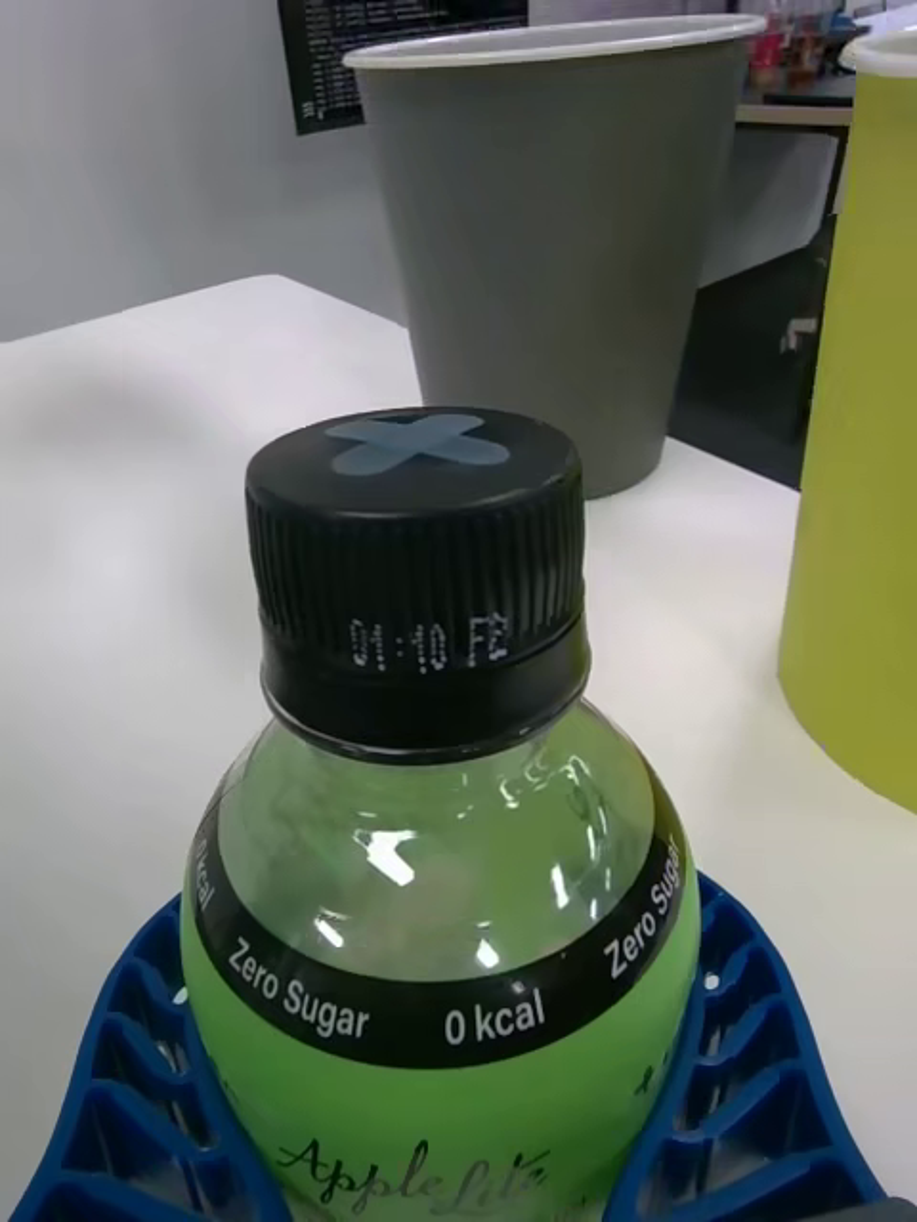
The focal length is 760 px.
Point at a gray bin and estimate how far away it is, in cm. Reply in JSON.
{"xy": [556, 249], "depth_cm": 35.4}
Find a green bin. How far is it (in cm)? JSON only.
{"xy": [868, 480], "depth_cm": 23.3}
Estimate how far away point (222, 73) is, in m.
1.511
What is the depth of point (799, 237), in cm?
314.3
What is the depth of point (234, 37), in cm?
149.4
